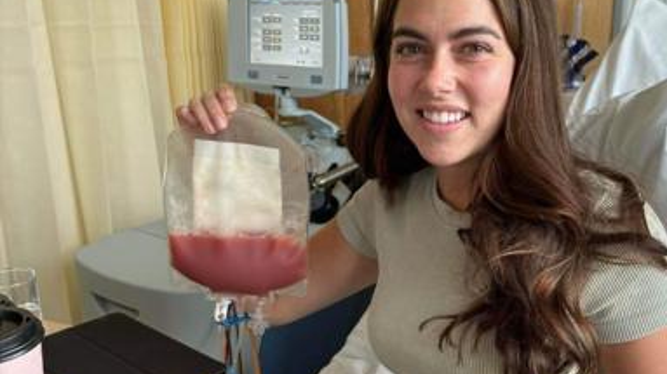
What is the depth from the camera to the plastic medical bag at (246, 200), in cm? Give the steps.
Edge pixels: (241, 105), (241, 294)
Actual span across the line of sight ~ 21.9 cm
Apparent span = 294 - 105 = 189 px
Focal length ~ 740 px
Distance from the camera = focal length * actual span / apparent span = 740 * 21.9 / 189 = 85.7 cm
